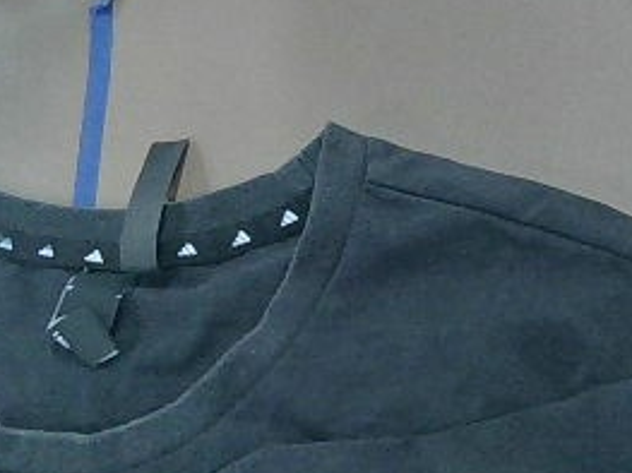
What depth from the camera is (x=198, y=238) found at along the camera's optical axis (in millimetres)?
392

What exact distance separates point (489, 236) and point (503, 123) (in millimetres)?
42

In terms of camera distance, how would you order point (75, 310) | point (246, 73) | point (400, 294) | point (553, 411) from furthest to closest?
point (246, 73) → point (75, 310) → point (400, 294) → point (553, 411)

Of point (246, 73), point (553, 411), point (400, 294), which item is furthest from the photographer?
point (246, 73)

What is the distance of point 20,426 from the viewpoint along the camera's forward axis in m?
0.393

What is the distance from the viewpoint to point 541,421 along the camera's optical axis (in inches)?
12.82

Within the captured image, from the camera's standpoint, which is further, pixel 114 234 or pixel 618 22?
pixel 114 234

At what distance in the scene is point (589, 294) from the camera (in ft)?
1.103

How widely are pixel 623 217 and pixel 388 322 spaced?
0.263 feet

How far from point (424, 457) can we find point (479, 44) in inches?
5.68

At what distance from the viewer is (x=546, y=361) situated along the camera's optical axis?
0.334 metres

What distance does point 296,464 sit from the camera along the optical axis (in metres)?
0.344

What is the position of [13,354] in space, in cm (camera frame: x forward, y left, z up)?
(40.4, 11.0, -4.3)

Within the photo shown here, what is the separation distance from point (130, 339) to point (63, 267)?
43mm

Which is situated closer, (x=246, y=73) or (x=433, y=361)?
(x=433, y=361)

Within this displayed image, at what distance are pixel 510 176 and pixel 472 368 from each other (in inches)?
2.49

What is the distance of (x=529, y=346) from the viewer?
33.7 centimetres

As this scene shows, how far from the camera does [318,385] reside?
0.357 metres

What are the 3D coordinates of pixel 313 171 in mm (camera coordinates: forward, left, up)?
(385, 1, 22)

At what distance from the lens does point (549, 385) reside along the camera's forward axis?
33.0cm

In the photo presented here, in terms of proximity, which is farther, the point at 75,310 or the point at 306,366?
the point at 75,310

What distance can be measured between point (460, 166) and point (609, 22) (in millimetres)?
69

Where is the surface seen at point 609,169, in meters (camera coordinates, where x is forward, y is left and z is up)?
(0.354, -0.093, 0.021)
